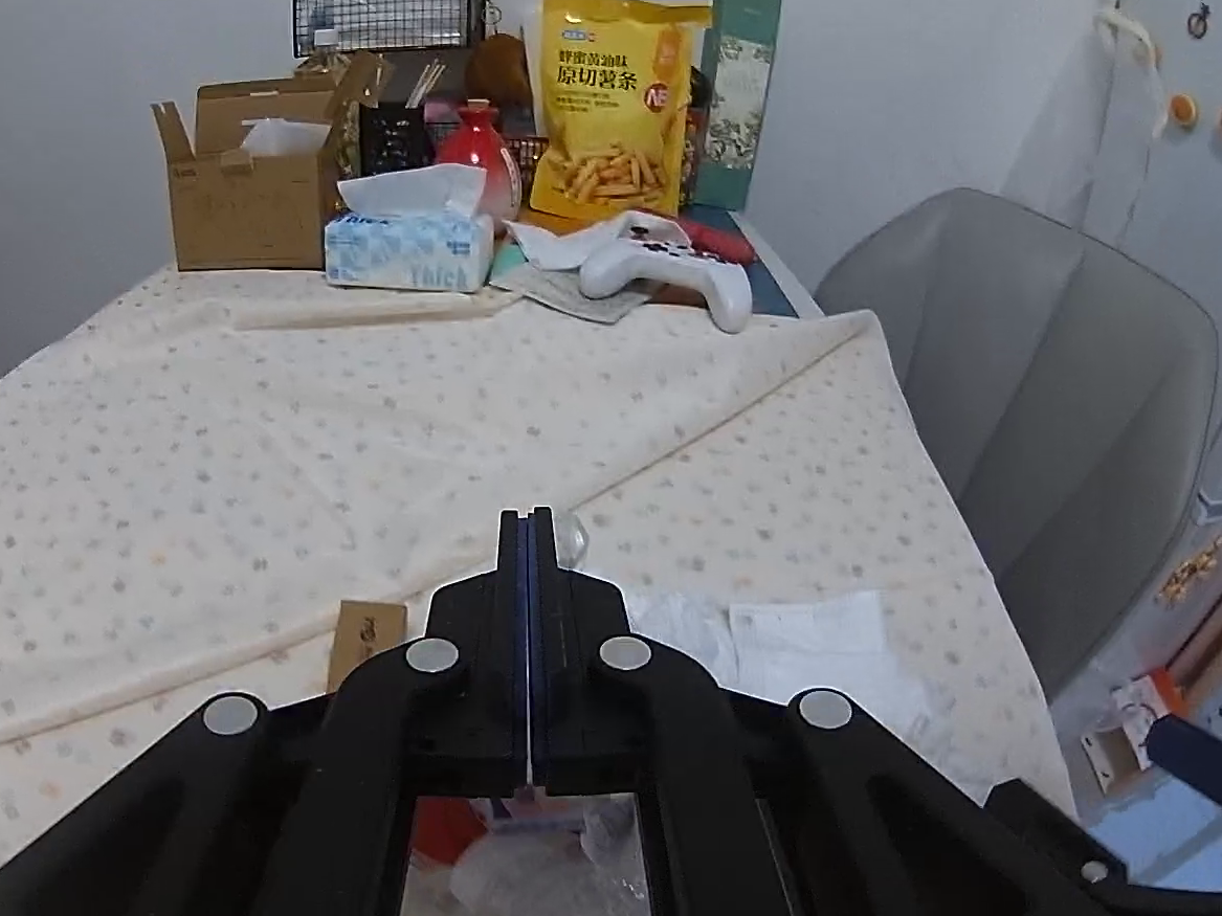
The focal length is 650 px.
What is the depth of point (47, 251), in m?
1.13
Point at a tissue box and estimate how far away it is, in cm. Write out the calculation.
Pixel: (434, 250)
Edge pixels: (325, 244), (491, 253)
Apparent size = √((491 - 325)² + (253 - 244)²) = 166 px
Real size ≈ 14.5 cm
Depth = focal length × real size / apparent size = 650 × 14.5 / 166 = 56.8 cm
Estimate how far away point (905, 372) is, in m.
0.60
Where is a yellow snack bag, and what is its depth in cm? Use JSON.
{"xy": [614, 57], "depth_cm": 70.4}
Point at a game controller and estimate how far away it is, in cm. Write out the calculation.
Pixel: (625, 260)
Edge pixels: (587, 259), (750, 300)
Apparent size = √((750 - 587)² + (300 - 259)²) = 168 px
Real size ≈ 14.8 cm
Depth = focal length × real size / apparent size = 650 × 14.8 / 168 = 57.3 cm
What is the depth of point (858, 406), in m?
0.44
